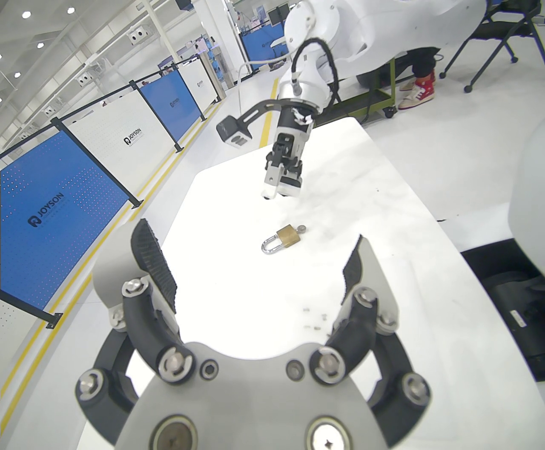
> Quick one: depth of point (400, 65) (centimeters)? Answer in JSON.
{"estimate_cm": 153.2}
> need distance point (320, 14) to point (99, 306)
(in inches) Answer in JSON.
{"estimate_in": 74.9}
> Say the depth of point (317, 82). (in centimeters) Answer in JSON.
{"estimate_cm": 27.9}
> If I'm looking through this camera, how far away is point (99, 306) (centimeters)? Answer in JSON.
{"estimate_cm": 141.9}
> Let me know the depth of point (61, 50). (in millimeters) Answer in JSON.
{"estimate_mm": 3689}
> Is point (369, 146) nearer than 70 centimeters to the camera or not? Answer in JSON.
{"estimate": true}
